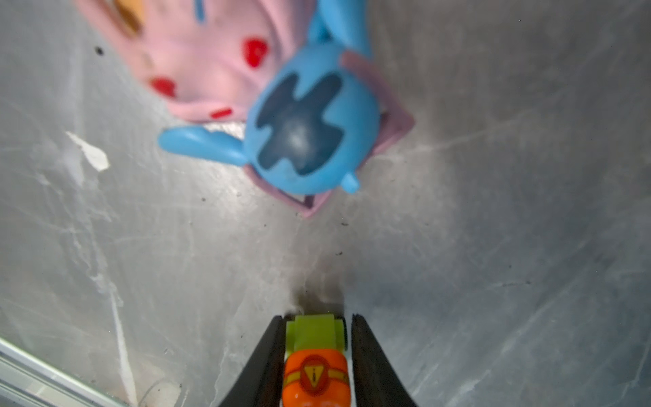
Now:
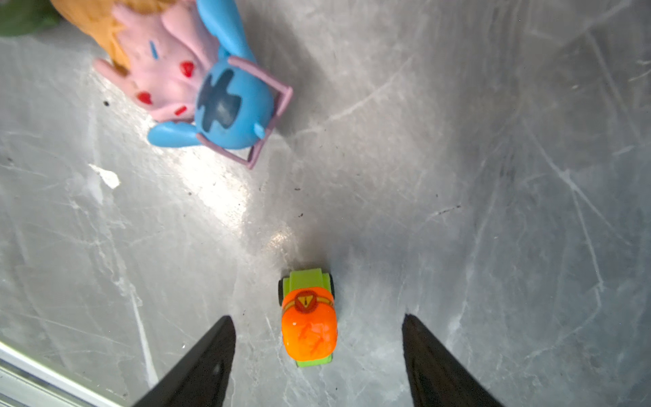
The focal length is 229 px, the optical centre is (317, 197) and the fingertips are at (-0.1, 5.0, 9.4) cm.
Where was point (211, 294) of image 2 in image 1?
[208, 311]
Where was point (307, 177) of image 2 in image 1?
[361, 213]
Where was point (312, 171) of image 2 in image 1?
[370, 207]
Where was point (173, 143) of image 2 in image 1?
[198, 154]
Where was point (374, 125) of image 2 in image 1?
[472, 170]
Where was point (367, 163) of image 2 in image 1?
[443, 213]
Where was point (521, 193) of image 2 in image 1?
[607, 284]
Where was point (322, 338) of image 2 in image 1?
out of view
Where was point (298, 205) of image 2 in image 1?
[340, 242]
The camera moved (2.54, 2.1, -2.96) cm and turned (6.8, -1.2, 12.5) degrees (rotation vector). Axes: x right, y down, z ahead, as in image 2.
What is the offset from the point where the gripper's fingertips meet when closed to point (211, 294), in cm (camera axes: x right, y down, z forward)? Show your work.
In image 1: (208, 311)
Lens distortion: small
Corrected for the turn = (208, 311) rotated by (-6.8, 1.2, -12.5) degrees = (238, 368)
Parallax in y = 368 - 294 = 74 px
Pixels from centre = 368 - 197 = 171 px
Depth = (focal length * move down - pixels from centre * move ahead) / parallax = (229 * 2.1 - 171 * (-2.96)) / 74 = (480.9 - (-506.16)) / 74 = 987.06 / 74 = 13.3 cm
Right of the camera ≈ -6.2 cm
Down from the camera ≈ 5.3 cm
From the fingertips = (right, down, depth) - fingertips = (-6.2, 5.3, 13.3) - (-0.1, 5.0, 9.4) = (-6.1, 0.3, 3.9) cm
If I closed now, would that point be between the fingertips? no
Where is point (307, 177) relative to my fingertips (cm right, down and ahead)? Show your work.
In image 1: (361, 213)
Lens distortion: small
Corrected for the turn = (361, 213) rotated by (-6.8, 1.2, -12.5) degrees = (372, 230)
Parallax in x = 372 - 307 = 65 px
Pixels from centre = 372 - 317 = 55 px
Depth = (focal length * move right - pixels from centre * move ahead) / parallax = (229 * 2.54 - 55 * (-2.96)) / 65 = (581.66 - (-162.8)) / 65 = 744.46 / 65 = 11.5 cm
Right of the camera = (x - centre x) * depth / focal length = (307 - 317) * 11.5 / 229 = -0.5 cm
Down from the camera = (y - centre y) * depth / focal length = (177 - 197) * 11.5 / 229 = -1.0 cm
From the fingertips = (right, down, depth) - fingertips = (-0.5, -1.0, 11.5) - (-0.1, 5.0, 9.4) = (-0.4, -6.0, 2.1) cm
If I closed now, would that point be between the fingertips? no
